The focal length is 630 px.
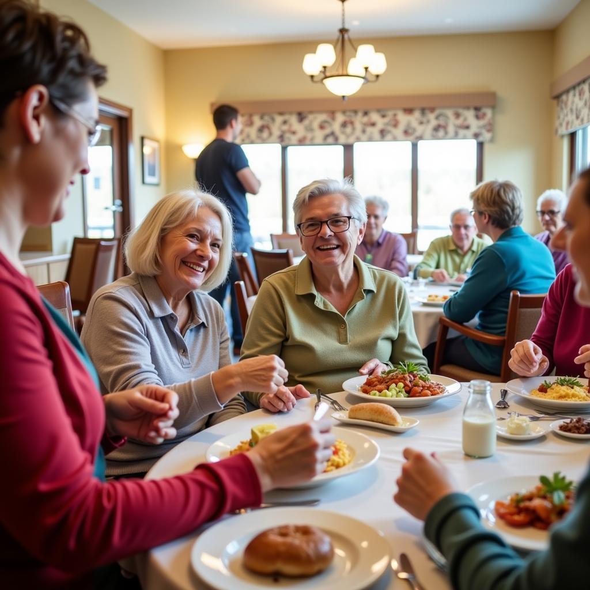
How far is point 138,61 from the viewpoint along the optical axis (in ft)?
24.0

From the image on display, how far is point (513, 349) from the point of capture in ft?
5.66

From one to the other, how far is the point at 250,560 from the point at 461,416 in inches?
31.2

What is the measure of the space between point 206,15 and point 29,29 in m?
6.35

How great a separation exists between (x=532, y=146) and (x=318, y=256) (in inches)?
246

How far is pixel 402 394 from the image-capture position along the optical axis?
152 centimetres

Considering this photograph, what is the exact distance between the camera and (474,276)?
2930 mm

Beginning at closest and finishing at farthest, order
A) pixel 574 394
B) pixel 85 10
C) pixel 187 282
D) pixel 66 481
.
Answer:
pixel 66 481 < pixel 574 394 < pixel 187 282 < pixel 85 10

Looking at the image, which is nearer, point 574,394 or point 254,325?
point 574,394

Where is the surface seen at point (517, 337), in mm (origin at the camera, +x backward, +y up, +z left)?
(-2408, -164, -851)

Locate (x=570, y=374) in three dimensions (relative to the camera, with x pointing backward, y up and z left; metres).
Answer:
(-1.92, -0.24, -0.84)

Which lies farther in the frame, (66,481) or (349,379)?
(349,379)

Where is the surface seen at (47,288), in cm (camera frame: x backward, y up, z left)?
(-174, 2, 69)

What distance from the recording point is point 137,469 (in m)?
1.55

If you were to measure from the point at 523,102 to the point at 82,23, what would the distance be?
4.91m

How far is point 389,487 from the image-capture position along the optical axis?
1.08 metres

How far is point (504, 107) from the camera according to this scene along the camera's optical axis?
741 cm

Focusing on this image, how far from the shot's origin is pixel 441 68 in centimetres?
742

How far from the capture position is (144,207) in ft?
25.2

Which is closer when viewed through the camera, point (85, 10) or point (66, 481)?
point (66, 481)

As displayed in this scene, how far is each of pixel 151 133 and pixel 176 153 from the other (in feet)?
1.59

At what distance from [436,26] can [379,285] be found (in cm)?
597

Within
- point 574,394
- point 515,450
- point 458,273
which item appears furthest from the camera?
point 458,273
